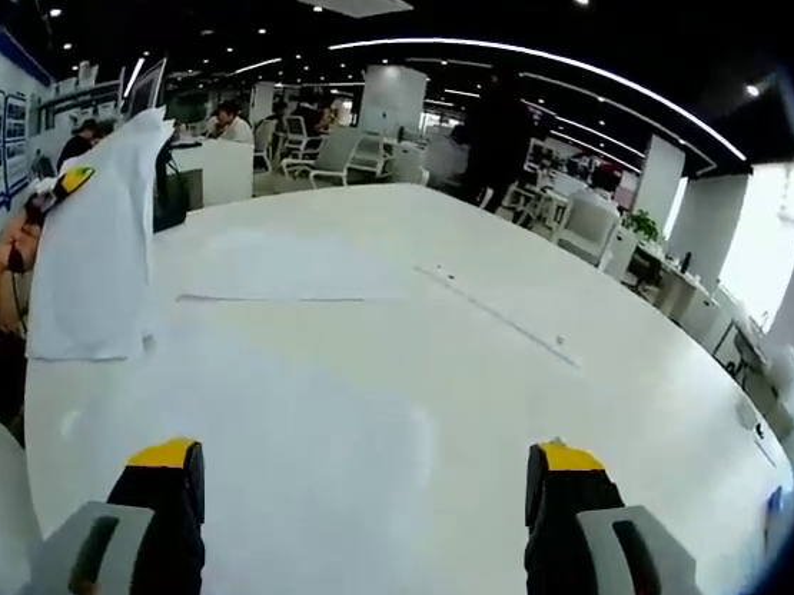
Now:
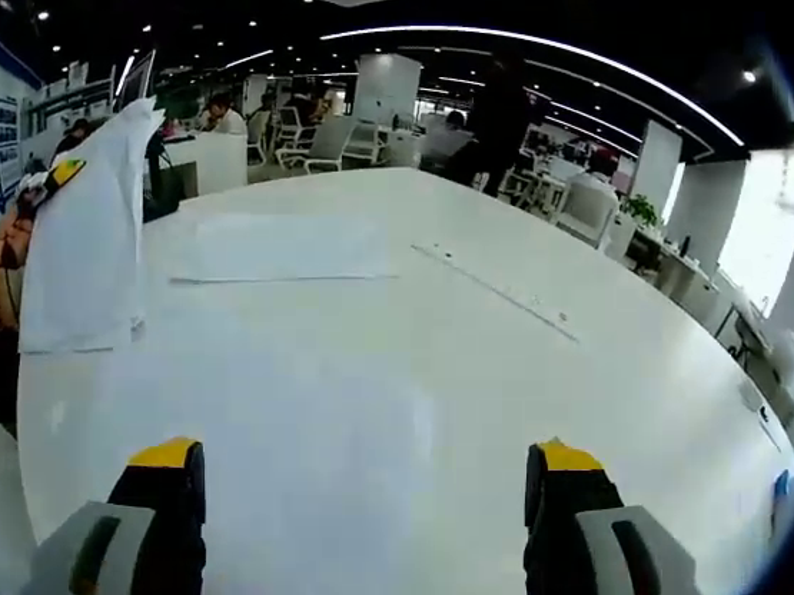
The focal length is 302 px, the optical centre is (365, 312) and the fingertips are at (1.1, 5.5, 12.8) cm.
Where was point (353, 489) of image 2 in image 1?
[354, 502]
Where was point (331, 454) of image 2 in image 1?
[332, 469]
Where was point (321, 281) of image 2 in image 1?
[326, 302]
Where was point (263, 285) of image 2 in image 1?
[271, 304]
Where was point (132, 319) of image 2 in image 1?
[142, 331]
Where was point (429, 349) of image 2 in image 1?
[430, 373]
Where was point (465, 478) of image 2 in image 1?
[463, 494]
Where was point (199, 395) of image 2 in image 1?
[208, 409]
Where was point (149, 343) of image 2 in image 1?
[158, 357]
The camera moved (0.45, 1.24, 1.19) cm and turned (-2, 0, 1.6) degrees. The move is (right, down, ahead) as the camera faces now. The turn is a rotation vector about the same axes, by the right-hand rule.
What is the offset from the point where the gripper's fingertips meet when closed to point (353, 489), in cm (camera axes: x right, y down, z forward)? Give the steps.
In image 1: (354, 502)
Lens distortion: too large to triangulate
Depth ~ 16.7 cm
Right of the camera ~ -0.8 cm
Down from the camera ~ 11.2 cm
Offset = (right, down, depth) - fingertips = (-0.8, 11.2, 16.7) - (1.1, 5.5, 12.8) = (-1.9, 5.7, 3.9) cm
Is that point where the fingertips would close? no
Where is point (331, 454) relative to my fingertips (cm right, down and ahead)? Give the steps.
In image 1: (332, 469)
Lens distortion: too large to triangulate
Depth ~ 18.6 cm
Right of the camera ~ -2.3 cm
Down from the camera ~ 9.5 cm
Offset = (right, down, depth) - fingertips = (-2.3, 9.5, 18.6) - (1.1, 5.5, 12.8) = (-3.4, 4.0, 5.8) cm
Is that point where the fingertips would close? no
